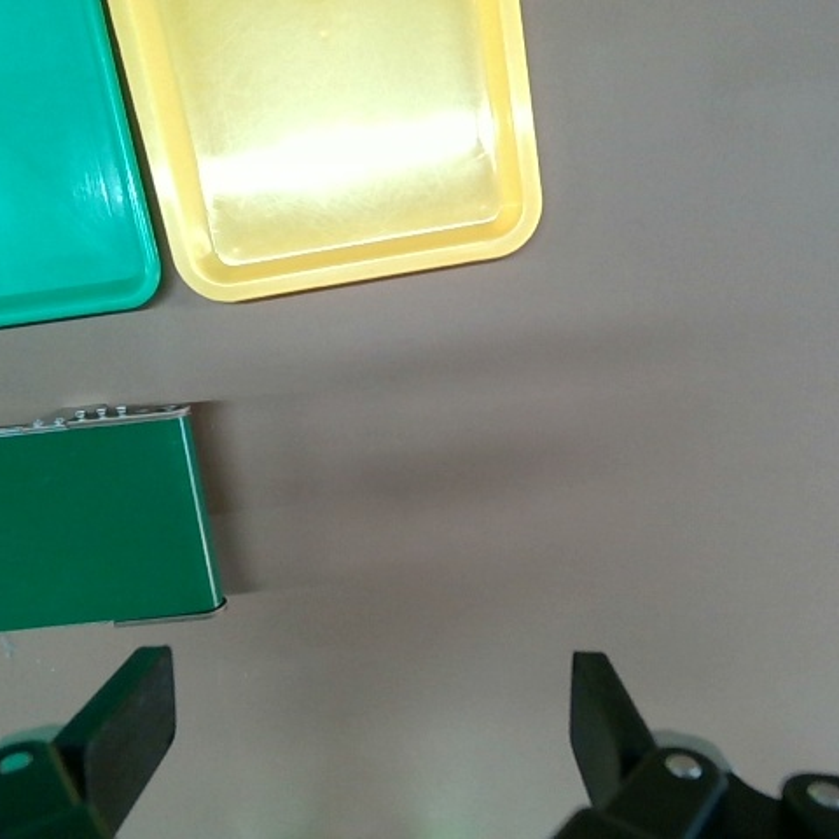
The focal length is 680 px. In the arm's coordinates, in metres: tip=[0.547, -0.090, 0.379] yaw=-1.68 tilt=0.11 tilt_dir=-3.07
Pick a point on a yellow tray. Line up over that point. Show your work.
Yellow tray: pixel (336, 140)
Going straight down, the gripper lands at: (395, 390)
Offset right in the image ≈ -0.038 m
Offset up in the image ≈ 0.184 m
Image right, in the arm's axes = (cos(yaw), sin(yaw)) = (cos(-1.68), sin(-1.68)) = (-0.109, -0.994)
Image up, in the arm's axes = (-sin(yaw), cos(yaw)) = (0.994, -0.109)
Move = offset right · image right + offset up · image up = -0.038 · (-0.109, -0.994) + 0.184 · (0.994, -0.109) = (0.187, 0.018) m
New position = tip + move = (0.547, -0.090) + (0.187, 0.018) = (0.734, -0.072) m
Length of the move = √(0.187² + 0.018²) = 0.188 m
Lined up already (within 0.02 m)? 0.188 ≥ 0.02, so no
